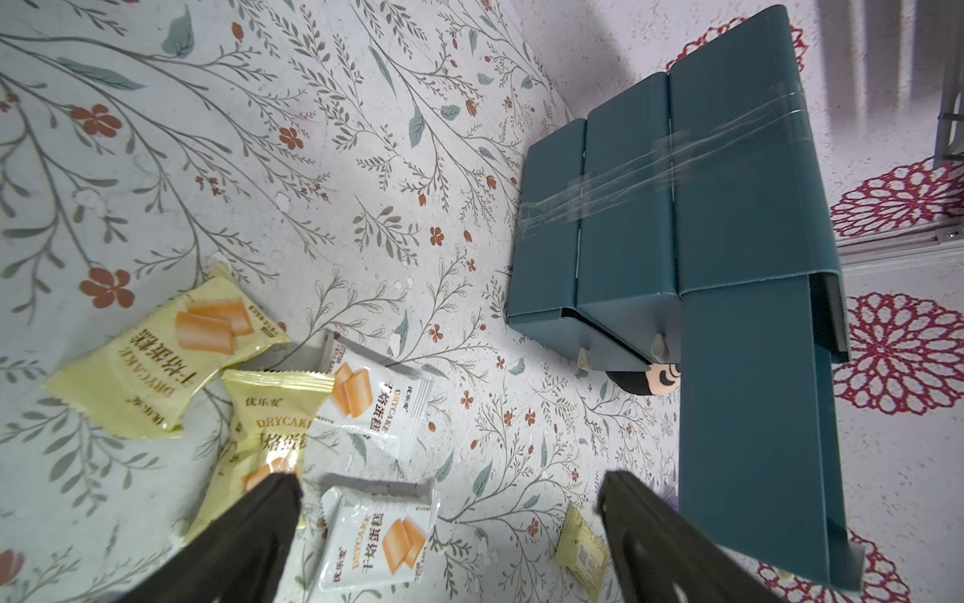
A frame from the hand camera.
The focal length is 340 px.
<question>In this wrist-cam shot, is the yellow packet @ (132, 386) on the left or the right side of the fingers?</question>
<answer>Left, I think.</answer>
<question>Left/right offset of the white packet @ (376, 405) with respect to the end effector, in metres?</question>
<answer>Roughly 0.052 m to the left for the white packet @ (376, 405).</answer>
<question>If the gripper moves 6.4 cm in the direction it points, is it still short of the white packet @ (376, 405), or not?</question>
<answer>Yes.</answer>
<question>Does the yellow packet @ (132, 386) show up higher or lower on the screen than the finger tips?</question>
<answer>The yellow packet @ (132, 386) is higher in the frame.</answer>
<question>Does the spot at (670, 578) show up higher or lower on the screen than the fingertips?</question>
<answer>In the image, the spot at (670, 578) appears lower than the fingertips.</answer>
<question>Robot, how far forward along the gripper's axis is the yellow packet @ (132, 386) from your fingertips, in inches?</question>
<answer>1.9 in in the pointing direction.</answer>
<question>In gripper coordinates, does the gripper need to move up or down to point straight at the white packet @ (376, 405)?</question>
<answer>For pointing at the white packet @ (376, 405), the required vertical shift in the gripper's frame is down.</answer>
